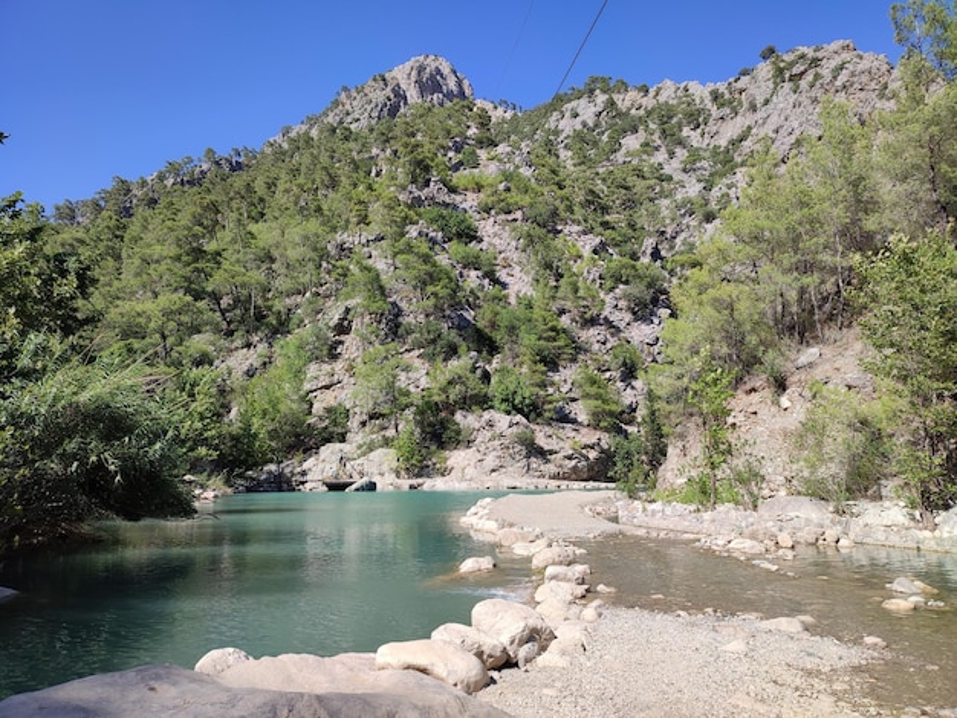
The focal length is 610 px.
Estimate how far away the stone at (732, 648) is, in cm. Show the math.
Opposite edges: (721, 646), (748, 649)
Real size ≈ 35.5 cm
Apparent size = √((748 - 721)² + (649 - 646)²) = 27 px
Distance = focal length · real size / apparent size = 610 · 35.5 / 27 = 802.0 cm
